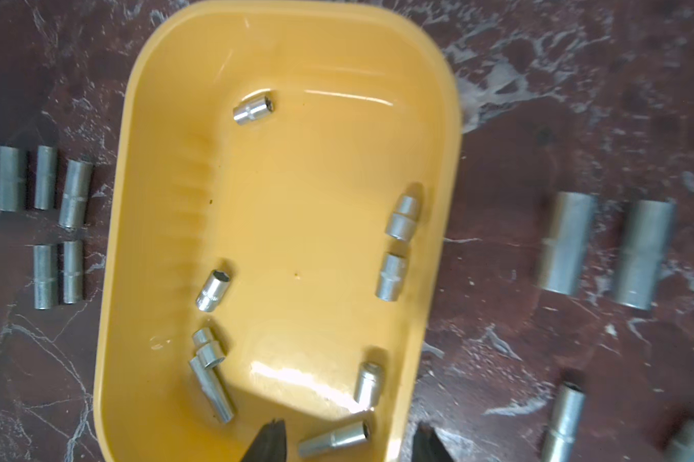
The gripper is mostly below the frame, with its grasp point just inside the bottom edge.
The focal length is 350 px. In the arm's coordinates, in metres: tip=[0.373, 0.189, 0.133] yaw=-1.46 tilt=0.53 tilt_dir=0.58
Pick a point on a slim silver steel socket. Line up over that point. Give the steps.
Slim silver steel socket: at (350, 435)
Where the gripper would land: (395, 337)
Offset right in the image ≈ -0.025 m
Offset up in the image ≈ -0.056 m
Image right, in the arm's axes = (cos(yaw), sin(yaw)) = (cos(-1.46), sin(-1.46)) = (0.111, -0.994)
Image up, in the arm's axes = (-sin(yaw), cos(yaw)) = (0.994, 0.111)
Move = offset right × image right + offset up × image up = -0.025 × (0.111, -0.994) + (-0.056) × (0.994, 0.111) = (-0.058, 0.019) m
New position = tip + move = (0.373, 0.189) + (-0.058, 0.019) = (0.315, 0.208) m
Length of the move = √((-0.058)² + 0.019²) = 0.061 m
Lined up before moving (within 0.02 m)? 0.061 ≥ 0.02, so no
